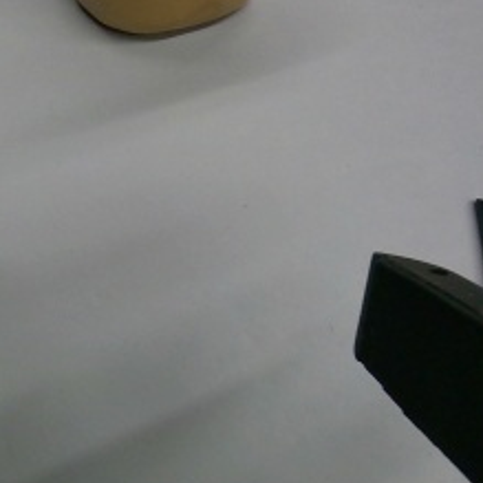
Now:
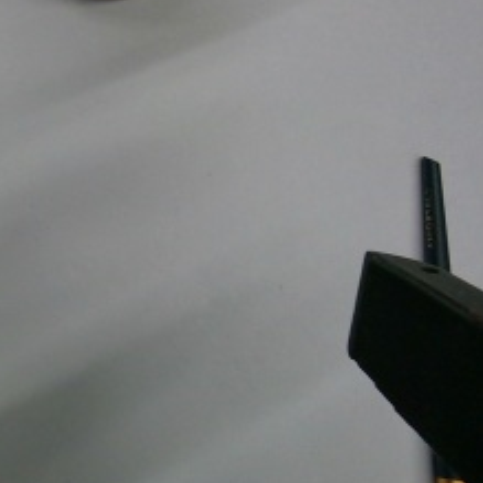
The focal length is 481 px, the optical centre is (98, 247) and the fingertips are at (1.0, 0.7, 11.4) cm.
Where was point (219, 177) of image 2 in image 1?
[255, 209]
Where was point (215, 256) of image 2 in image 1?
[253, 290]
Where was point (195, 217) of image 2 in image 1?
[229, 247]
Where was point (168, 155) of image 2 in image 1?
[200, 185]
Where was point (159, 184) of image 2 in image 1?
[190, 212]
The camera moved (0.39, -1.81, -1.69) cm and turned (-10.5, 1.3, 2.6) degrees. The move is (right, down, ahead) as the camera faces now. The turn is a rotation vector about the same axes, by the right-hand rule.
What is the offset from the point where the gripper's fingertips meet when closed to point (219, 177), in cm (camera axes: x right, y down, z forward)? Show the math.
In image 1: (255, 209)
Lens distortion: small
With the camera's turn undone = (255, 209) rotated by (10.5, -1.3, -2.6) degrees = (244, 111)
Disparity in y = 111 - 177 = -66 px
Pixels from centre = 111 - 247 = -136 px
Depth = (focal length * move down - pixels from centre * move ahead) / disparity = (481 * (-1.81) - (-136) * (-1.69)) / (-66) = (-870.61 - 229.84) / (-66) = -1100.45 / (-66) = 16.7 cm
Right of the camera = (x - centre x) * depth / focal length = (219 - 98) * 16.7 / 481 = 4.2 cm
Down from the camera = (y - centre y) * depth / focal length = (177 - 247) * 16.7 / 481 = -2.4 cm
Offset = (right, down, depth) - fingertips = (4.2, -2.4, 16.7) - (1.0, 0.7, 11.4) = (3.2, -3.1, 5.3) cm
Between the fingers? no
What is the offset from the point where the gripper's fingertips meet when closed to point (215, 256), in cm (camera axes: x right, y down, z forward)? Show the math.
In image 1: (253, 290)
Lens distortion: small
With the camera's turn undone = (253, 290) rotated by (10.5, -1.3, -2.6) degrees = (241, 195)
Disparity in y = 195 - 256 = -61 px
Pixels from centre = 195 - 247 = -52 px
Depth = (focal length * move down - pixels from centre * move ahead) / disparity = (481 * (-1.81) - (-52) * (-1.69)) / (-61) = (-870.61 - 87.88) / (-61) = -958.49 / (-61) = 15.7 cm
Right of the camera = (x - centre x) * depth / focal length = (215 - 98) * 15.7 / 481 = 3.8 cm
Down from the camera = (y - centre y) * depth / focal length = (256 - 247) * 15.7 / 481 = 0.3 cm
Offset = (right, down, depth) - fingertips = (3.8, 0.3, 15.7) - (1.0, 0.7, 11.4) = (2.8, -0.4, 4.3) cm
Between the fingers? no
